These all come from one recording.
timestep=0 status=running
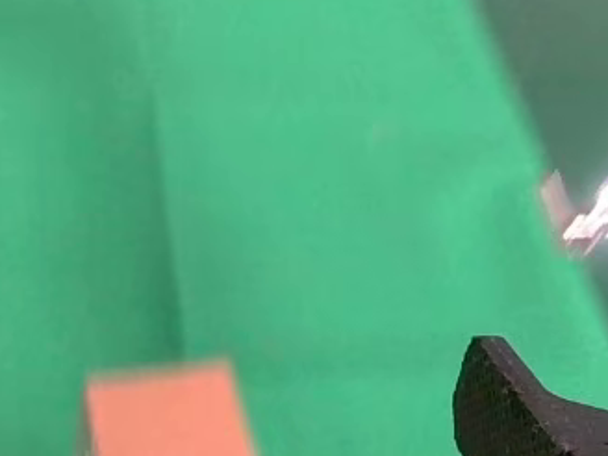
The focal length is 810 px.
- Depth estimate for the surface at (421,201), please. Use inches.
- 24.9 inches
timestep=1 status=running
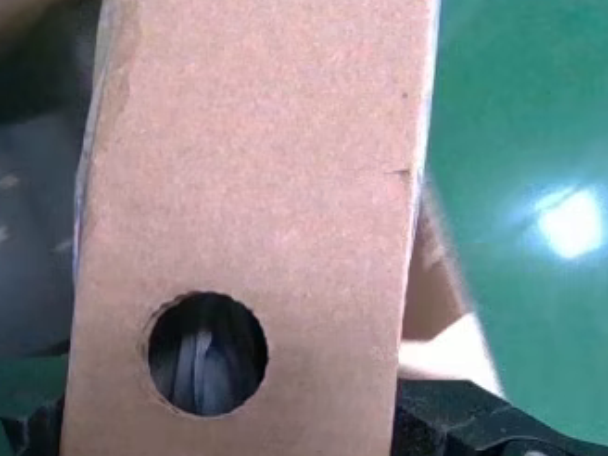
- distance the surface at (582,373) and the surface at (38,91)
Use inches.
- 19.7 inches
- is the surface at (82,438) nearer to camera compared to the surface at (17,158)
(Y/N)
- Y
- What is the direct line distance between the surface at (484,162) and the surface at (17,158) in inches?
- 14.3 inches
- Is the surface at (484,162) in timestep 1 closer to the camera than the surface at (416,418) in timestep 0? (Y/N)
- N
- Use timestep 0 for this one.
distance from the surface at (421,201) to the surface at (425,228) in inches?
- 1.0 inches
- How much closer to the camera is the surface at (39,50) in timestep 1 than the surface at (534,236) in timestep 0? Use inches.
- 3.5 inches
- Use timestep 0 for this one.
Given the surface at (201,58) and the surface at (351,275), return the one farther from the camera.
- the surface at (201,58)
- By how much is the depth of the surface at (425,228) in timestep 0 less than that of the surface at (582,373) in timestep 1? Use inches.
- 4.1 inches
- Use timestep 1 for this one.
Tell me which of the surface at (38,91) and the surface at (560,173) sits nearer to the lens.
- the surface at (38,91)
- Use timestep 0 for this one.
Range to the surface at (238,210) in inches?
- 23.3 inches
